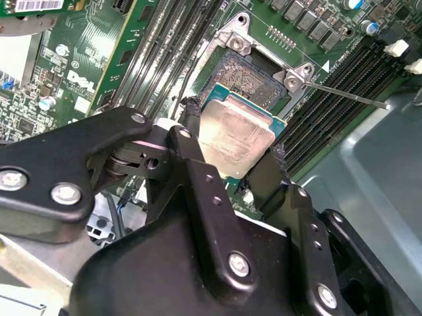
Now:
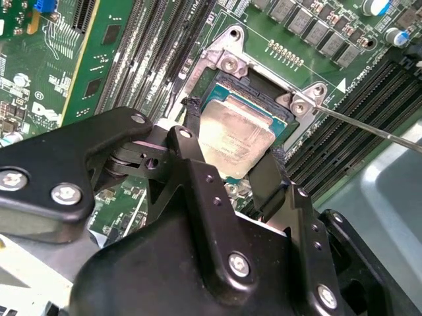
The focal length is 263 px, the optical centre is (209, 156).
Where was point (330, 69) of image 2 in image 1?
[316, 51]
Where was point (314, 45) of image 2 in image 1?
[305, 30]
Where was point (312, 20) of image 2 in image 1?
[304, 11]
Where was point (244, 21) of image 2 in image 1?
[250, 9]
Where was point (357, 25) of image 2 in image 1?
[338, 16]
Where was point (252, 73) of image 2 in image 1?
[255, 52]
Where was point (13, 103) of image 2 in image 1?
[52, 70]
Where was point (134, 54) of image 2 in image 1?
[159, 32]
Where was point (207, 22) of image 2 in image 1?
[220, 8]
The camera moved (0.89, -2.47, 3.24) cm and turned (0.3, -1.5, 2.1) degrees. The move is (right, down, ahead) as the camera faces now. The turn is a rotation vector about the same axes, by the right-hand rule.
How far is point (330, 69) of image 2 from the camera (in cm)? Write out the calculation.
Match in image 1: (316, 51)
Lens distortion: small
Corrected for the turn = (316, 51) rotated by (-0.3, 1.5, -2.1) degrees = (320, 47)
Shift in y = 47 − 69 = -22 px
Pixels from centre = 47 − 156 = -109 px
Depth = (focal length × move down − pixels from centre × move ahead) ÷ shift = (263 × (-2.47) − (-109) × 3.24) ÷ (-22) = (-649.61 − (-353.16)) ÷ (-22) = -296.45 ÷ (-22) = 13.5 cm
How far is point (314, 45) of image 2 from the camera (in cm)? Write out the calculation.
Match in image 1: (305, 30)
Lens distortion: small
Corrected for the turn = (305, 30) rotated by (-0.3, 1.5, -2.1) degrees = (308, 27)
Shift in y = 27 − 45 = -18 px
Pixels from centre = 27 − 156 = -129 px
Depth = (focal length × move down − pixels from centre × move ahead) ÷ shift = (263 × (-2.47) − (-129) × 3.24) ÷ (-18) = (-649.61 − (-417.96)) ÷ (-18) = -231.65 ÷ (-18) = 12.9 cm
